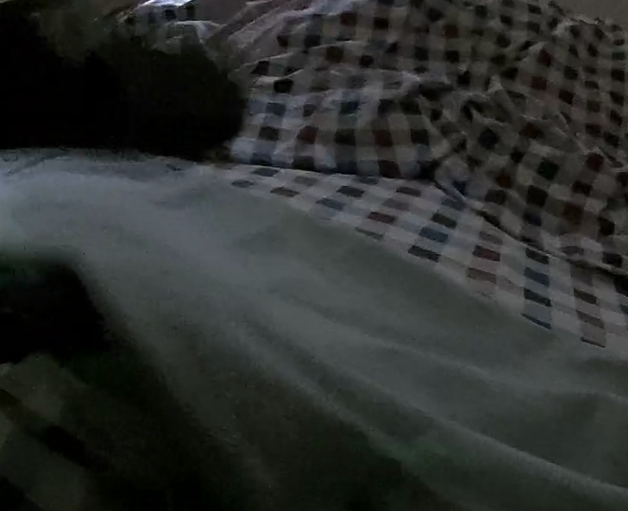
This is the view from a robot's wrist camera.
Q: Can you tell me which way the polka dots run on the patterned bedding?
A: It has checks, not polka dots.
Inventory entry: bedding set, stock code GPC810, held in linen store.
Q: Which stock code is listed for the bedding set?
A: The bedding set's stock code is GPC810.
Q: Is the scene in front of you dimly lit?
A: Yes, it's quite dark.
Q: depth from camera for the point at (442, 389)
Give it in centimeters. Answer in JSON.
A: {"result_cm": 21.3}
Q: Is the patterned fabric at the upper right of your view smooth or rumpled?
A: The patterned fabric at the upper right is rumpled.
